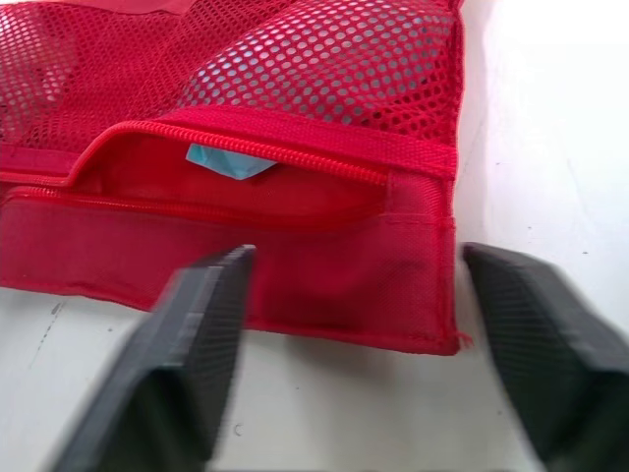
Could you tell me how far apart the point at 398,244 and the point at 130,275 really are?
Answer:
3.3 in.
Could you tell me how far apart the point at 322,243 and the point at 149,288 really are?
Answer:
2.2 in.
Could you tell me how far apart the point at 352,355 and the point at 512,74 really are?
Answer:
4.4 in.
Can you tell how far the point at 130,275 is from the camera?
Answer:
4.8 in.
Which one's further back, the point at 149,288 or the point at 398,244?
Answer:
The point at 149,288.
